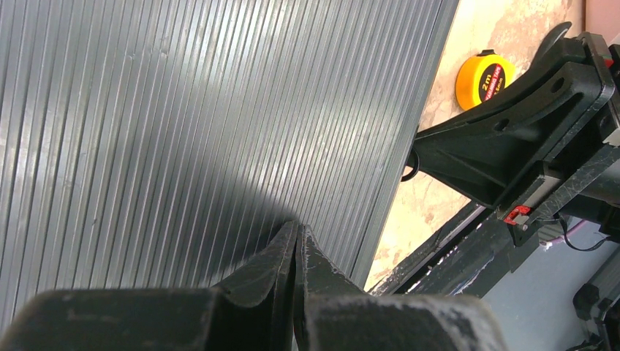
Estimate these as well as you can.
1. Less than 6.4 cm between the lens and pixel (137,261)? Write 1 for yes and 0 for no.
0
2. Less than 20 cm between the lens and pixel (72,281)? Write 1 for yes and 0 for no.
1
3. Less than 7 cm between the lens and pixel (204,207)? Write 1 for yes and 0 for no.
0
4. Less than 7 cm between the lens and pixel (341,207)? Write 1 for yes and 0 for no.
0
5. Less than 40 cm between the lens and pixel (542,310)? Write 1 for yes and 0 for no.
0
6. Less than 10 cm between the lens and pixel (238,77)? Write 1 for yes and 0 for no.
0
